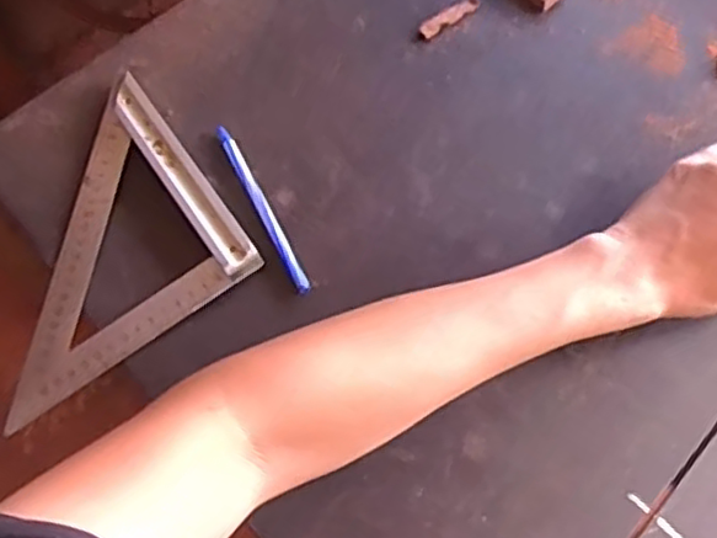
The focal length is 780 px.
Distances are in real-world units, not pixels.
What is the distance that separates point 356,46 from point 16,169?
0.253 m

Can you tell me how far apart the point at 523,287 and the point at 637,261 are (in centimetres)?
6.8

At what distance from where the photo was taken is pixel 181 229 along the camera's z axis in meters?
0.508

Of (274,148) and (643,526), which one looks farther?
(274,148)

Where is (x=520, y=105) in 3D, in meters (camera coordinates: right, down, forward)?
(0.113, -0.113, 0.553)

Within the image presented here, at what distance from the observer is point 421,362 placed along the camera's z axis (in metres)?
0.383

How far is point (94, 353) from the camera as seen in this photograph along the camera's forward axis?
486mm

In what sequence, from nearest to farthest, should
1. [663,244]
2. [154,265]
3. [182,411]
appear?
[182,411]
[663,244]
[154,265]

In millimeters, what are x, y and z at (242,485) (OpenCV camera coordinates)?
(-53, 99, 352)

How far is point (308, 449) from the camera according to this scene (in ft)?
1.202

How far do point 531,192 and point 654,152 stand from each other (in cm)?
9.0

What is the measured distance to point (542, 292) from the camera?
414mm

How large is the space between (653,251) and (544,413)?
11.2 centimetres

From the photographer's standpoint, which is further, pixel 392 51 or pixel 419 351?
pixel 392 51

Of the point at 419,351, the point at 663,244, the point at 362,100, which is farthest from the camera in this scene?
the point at 362,100

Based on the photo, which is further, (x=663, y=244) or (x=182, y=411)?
(x=663, y=244)

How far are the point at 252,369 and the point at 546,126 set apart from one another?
0.977 feet

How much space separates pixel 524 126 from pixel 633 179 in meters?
0.081

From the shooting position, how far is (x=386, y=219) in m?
0.522

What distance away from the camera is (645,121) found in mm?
545

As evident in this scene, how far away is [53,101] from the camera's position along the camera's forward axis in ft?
1.849

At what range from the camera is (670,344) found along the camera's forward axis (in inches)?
18.81

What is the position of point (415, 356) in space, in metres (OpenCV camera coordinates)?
(0.028, 0.043, 0.381)
